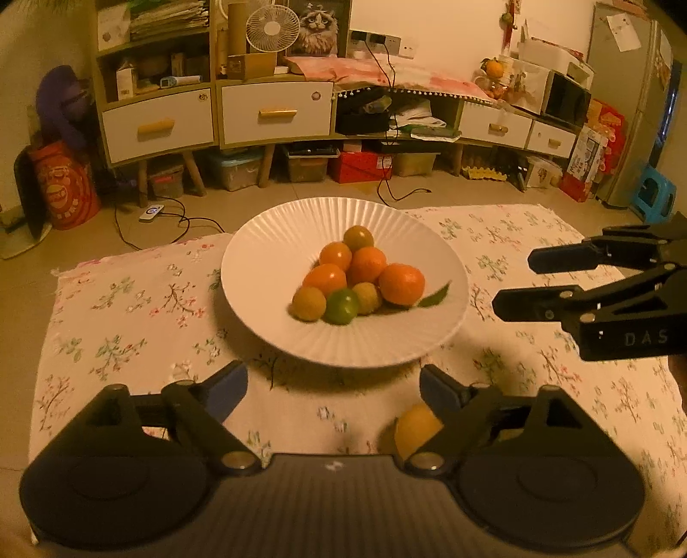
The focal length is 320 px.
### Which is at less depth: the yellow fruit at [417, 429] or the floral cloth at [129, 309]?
the yellow fruit

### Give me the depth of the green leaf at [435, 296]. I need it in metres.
approximately 0.258 m

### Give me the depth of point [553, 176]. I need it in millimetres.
approximately 1440 mm

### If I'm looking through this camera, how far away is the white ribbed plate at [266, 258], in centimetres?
approximately 28.6 cm

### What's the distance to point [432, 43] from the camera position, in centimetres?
approximately 107.0 cm

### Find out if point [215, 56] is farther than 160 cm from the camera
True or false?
false

